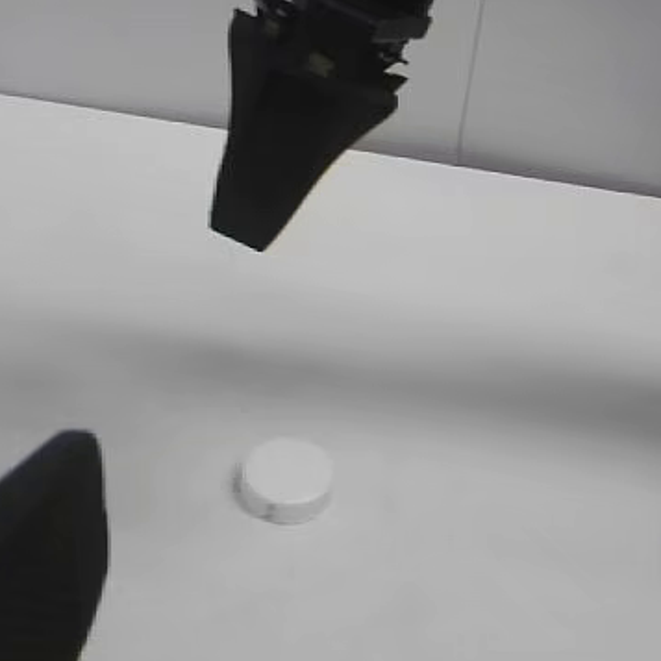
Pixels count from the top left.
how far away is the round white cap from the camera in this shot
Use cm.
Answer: approx. 37.4cm
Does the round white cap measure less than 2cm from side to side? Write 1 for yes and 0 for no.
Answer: 0
